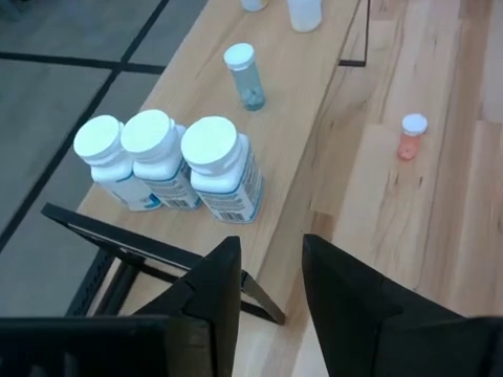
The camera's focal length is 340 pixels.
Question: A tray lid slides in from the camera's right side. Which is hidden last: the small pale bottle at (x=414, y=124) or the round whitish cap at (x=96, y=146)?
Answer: the round whitish cap

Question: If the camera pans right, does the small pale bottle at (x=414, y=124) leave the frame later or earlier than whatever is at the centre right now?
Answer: later

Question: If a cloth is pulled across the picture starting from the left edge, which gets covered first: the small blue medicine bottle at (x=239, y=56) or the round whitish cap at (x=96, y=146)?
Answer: the round whitish cap

